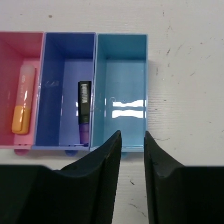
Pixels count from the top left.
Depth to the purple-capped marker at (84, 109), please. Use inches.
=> 11.5 inches
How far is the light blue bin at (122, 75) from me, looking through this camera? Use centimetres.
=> 32.1 centimetres
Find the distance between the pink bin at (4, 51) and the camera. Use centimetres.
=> 27.8 centimetres
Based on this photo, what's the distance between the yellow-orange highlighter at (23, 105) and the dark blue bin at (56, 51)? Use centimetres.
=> 10.3 centimetres
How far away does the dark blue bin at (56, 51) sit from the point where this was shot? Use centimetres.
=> 29.2 centimetres
